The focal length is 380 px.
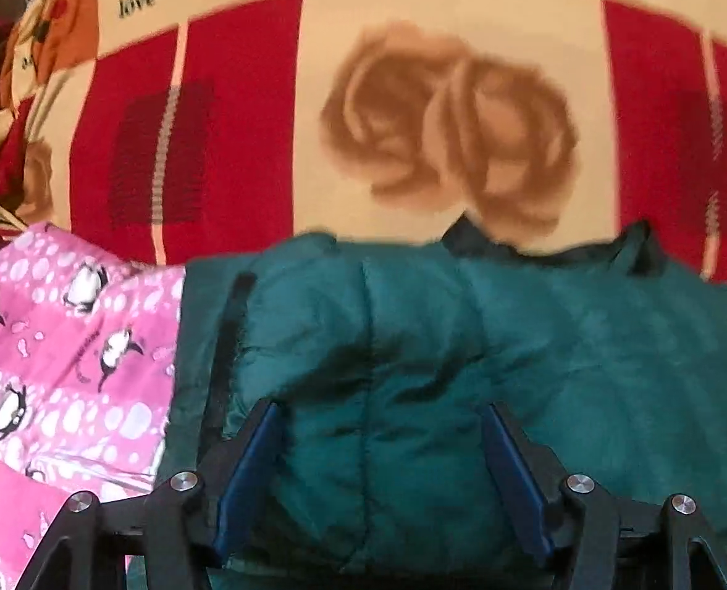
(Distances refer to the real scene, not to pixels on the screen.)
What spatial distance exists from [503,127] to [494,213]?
69 millimetres

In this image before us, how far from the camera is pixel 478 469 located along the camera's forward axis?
109mm

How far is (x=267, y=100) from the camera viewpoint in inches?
11.04

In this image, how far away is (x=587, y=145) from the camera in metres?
0.248

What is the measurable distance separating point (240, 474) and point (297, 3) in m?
0.345

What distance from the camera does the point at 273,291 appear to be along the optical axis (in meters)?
0.145

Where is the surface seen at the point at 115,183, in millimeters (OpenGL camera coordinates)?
(-247, 114, -309)

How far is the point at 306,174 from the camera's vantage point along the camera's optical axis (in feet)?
0.935

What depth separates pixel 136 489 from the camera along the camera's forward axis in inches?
6.10

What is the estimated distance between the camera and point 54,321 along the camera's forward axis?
0.255 meters

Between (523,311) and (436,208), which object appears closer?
(523,311)

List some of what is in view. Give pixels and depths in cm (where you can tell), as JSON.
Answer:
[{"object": "dark green quilted jacket", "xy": [601, 358], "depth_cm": 13.9}, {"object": "pink penguin-print blanket", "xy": [46, 377]}]

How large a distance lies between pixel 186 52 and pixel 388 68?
0.665 feet

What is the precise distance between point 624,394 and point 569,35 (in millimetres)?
279

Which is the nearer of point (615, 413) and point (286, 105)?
point (615, 413)

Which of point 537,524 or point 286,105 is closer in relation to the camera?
point 537,524

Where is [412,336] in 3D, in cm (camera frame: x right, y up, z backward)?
(1.7, -1.5, -13.5)

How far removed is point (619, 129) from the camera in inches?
9.40
